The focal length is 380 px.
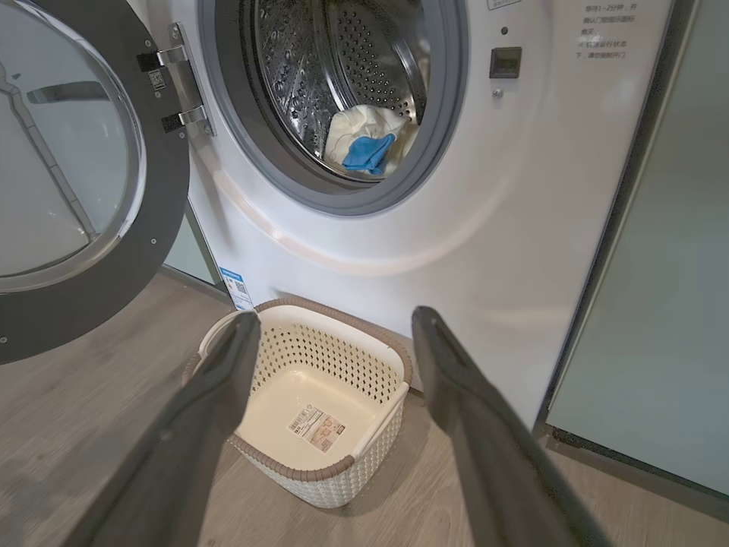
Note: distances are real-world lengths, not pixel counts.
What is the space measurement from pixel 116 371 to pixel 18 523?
0.291m

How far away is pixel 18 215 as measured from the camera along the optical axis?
14.97 inches

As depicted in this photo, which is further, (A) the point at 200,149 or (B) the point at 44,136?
(A) the point at 200,149

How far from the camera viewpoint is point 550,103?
0.875 ft

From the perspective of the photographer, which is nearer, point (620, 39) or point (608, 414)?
point (620, 39)

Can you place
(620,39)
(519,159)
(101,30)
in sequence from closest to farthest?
(620,39) < (519,159) < (101,30)

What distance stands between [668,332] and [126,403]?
2.605 feet

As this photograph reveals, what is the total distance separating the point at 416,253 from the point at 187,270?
60.2cm

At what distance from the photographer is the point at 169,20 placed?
0.416 metres

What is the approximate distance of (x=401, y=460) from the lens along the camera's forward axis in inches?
20.62

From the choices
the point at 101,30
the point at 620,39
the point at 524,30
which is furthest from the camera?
the point at 101,30

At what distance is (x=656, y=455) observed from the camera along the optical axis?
1.335ft

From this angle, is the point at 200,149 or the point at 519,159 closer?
the point at 519,159

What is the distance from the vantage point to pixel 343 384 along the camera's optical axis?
0.620m

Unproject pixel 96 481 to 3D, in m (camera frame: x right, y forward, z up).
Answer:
(-0.414, 0.530, -0.323)

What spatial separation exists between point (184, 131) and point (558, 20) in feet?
1.443

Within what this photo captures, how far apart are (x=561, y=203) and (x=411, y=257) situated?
6.81 inches

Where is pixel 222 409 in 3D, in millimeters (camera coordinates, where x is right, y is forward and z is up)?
(-30, 74, -28)

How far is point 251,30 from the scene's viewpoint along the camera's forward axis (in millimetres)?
448

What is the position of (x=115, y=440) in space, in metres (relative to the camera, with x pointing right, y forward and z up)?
(-0.422, 0.586, -0.283)

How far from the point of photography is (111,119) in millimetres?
413

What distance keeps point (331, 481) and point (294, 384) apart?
0.903ft

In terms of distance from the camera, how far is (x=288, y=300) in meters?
0.603
